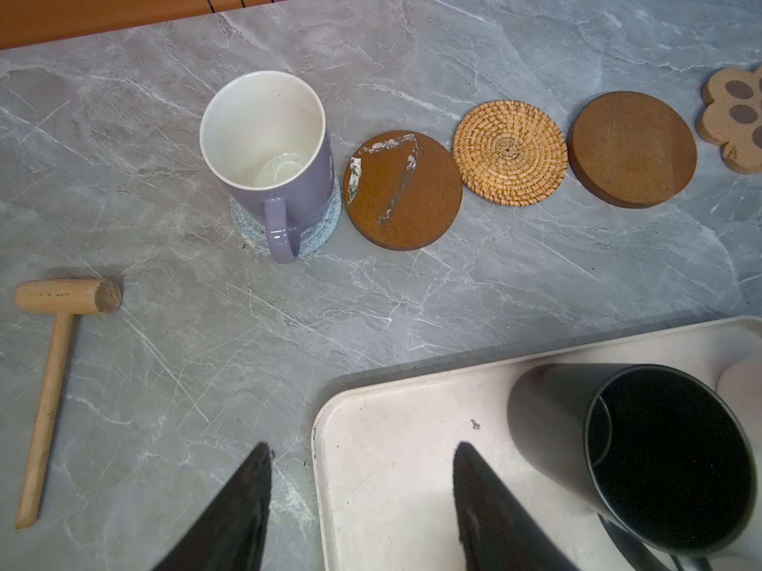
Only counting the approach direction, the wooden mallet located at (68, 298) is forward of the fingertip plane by 16.7 centimeters.
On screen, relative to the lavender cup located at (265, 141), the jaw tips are lower.
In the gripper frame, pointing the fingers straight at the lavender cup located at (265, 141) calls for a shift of 8.6 centimeters left and 6.3 centimeters up.
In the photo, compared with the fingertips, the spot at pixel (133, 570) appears lower.
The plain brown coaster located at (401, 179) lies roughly 24.3 centimeters from the fingertips.
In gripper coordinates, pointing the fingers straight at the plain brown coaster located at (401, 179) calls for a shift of 3.3 centimeters right and 3.2 centimeters up.
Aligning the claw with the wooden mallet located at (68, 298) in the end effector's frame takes 24.4 centimeters left and 4.4 centimeters down.
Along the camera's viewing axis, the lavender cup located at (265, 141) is 27.8 centimeters out.
